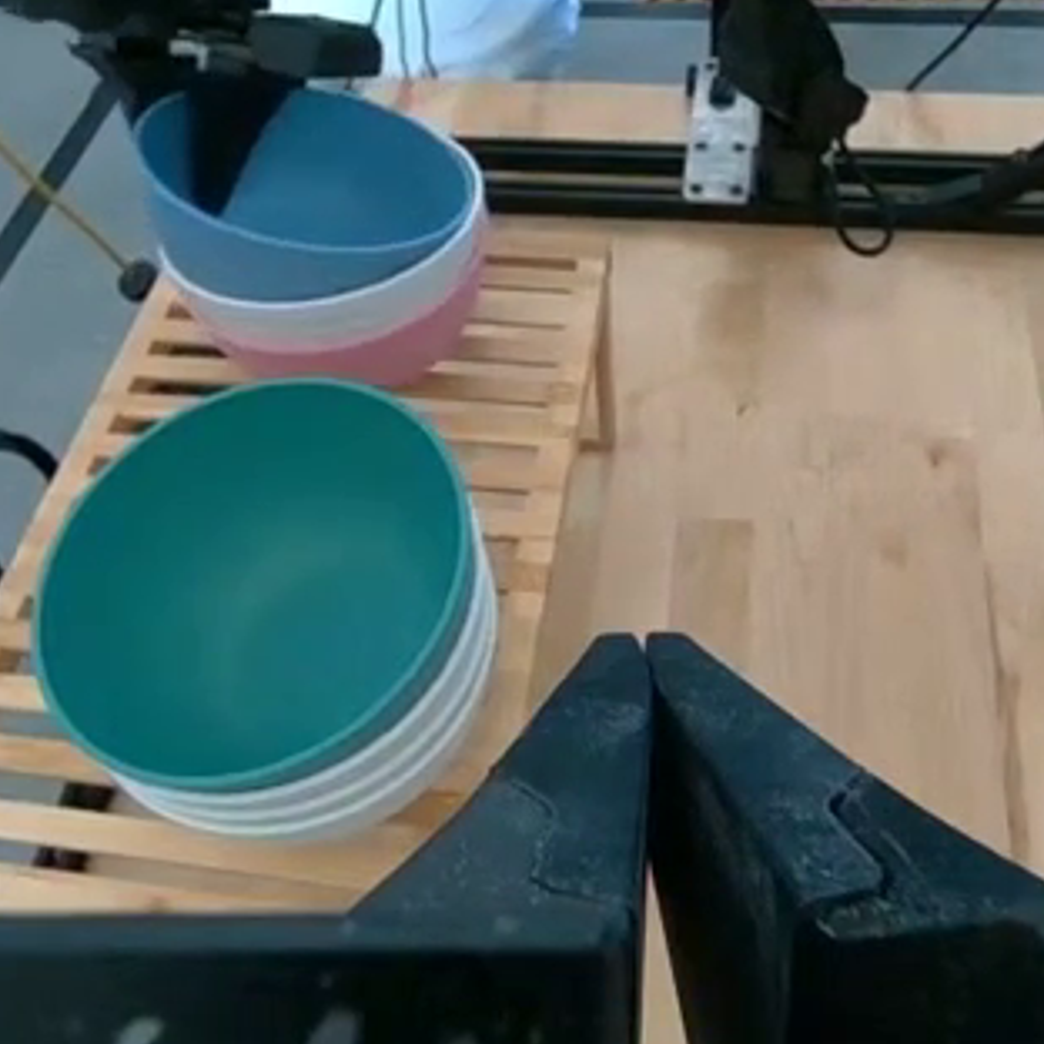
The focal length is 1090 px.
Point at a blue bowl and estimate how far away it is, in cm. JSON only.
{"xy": [346, 205], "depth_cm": 55.0}
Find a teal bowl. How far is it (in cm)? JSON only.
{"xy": [259, 580], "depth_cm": 41.1}
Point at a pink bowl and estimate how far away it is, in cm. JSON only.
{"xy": [429, 342], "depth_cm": 52.1}
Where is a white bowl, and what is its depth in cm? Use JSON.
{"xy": [309, 326], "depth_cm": 46.6}
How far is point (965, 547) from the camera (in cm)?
66.8
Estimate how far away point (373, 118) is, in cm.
53.4
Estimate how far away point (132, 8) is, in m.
0.448
